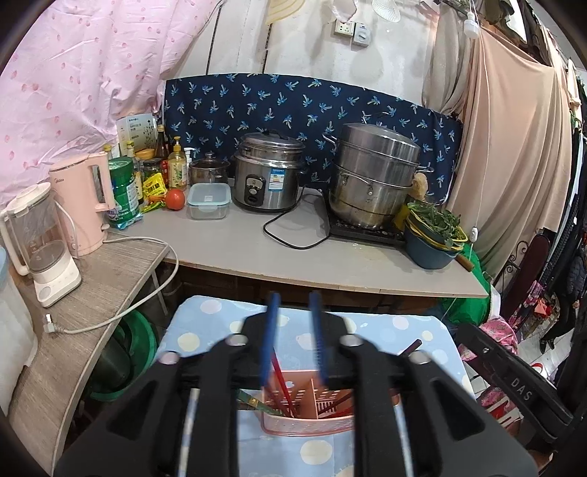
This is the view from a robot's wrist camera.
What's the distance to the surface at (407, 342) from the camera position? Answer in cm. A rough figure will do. The surface at (407, 342) sits about 44 centimetres away.
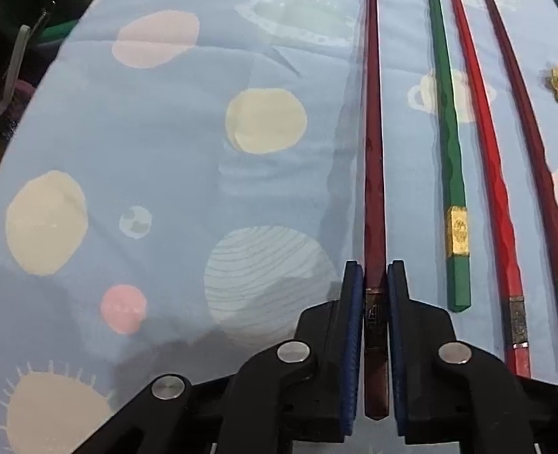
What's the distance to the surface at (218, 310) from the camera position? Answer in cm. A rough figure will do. The surface at (218, 310) sits about 15 centimetres away.
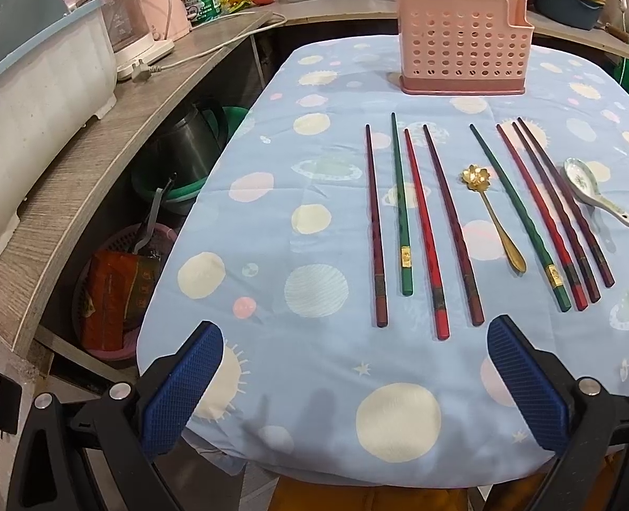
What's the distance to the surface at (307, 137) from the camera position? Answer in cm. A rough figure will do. The surface at (307, 137) sits about 36 centimetres away.
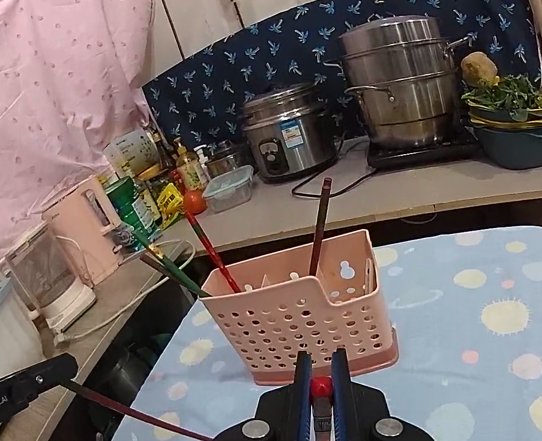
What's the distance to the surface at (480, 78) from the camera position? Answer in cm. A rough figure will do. The surface at (480, 78) sits about 72 centimetres away.
